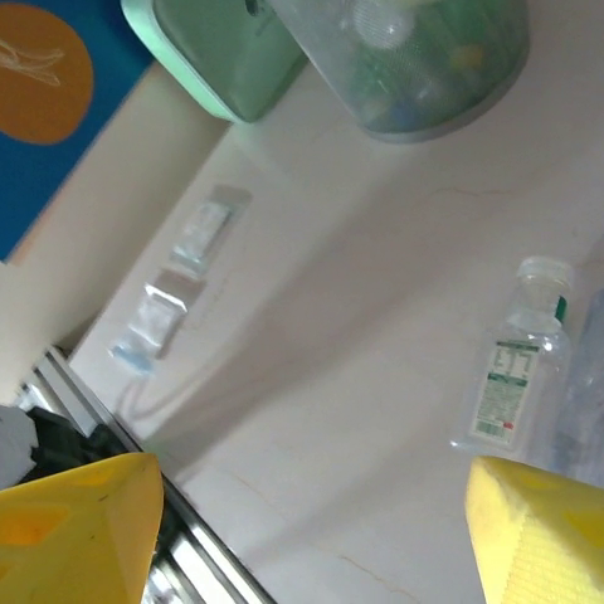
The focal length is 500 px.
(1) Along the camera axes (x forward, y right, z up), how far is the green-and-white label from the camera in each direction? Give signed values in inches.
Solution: (13.3, 5.5, -1.7)
